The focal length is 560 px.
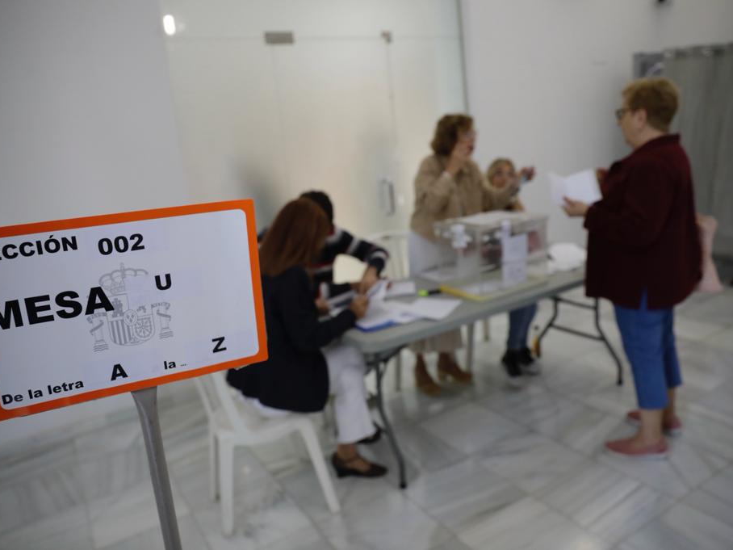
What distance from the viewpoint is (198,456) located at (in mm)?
2829

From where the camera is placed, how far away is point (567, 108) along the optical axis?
4824 mm

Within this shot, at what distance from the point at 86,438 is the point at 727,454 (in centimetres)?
321

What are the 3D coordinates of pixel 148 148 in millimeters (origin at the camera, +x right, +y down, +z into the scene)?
(-1214, -707, 3100)

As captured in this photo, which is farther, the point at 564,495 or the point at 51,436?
the point at 51,436

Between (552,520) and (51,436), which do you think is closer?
(552,520)

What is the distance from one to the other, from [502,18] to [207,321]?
4.05m

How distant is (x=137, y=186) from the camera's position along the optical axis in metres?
3.11

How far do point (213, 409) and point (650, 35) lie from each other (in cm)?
513

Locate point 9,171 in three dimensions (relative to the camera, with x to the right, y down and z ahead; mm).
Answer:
(-1803, -521, 2784)

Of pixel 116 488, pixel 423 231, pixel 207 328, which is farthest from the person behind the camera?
pixel 423 231

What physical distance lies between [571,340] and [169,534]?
3.34 m

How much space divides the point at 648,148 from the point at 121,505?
106 inches

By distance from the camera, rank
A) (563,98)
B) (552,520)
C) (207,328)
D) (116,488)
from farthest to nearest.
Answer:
(563,98) → (116,488) → (552,520) → (207,328)

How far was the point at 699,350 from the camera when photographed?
11.7 ft

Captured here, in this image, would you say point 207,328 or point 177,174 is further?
point 177,174

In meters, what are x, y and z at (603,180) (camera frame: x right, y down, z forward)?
(1.02, -0.41, 2.44)

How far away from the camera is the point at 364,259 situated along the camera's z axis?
121 inches

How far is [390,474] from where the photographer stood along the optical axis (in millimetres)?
2559

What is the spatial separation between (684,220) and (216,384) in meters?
1.92

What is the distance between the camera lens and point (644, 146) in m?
2.21

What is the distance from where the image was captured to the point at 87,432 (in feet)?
10.4

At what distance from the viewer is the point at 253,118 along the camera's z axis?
3.43m
